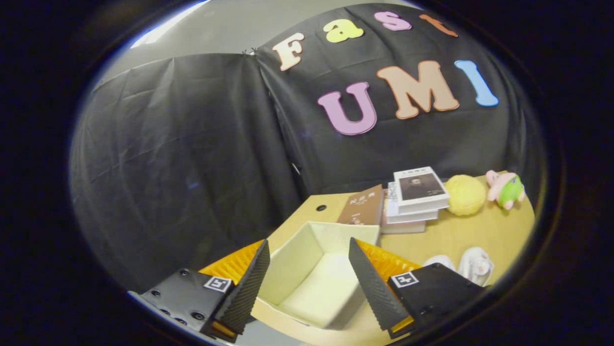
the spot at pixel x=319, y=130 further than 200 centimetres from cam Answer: nope
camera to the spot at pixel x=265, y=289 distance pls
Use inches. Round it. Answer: 11 inches
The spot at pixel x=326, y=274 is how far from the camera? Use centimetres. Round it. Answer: 37 centimetres
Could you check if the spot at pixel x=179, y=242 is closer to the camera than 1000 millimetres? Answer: yep
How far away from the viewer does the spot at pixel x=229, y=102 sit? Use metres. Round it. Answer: 0.83 metres
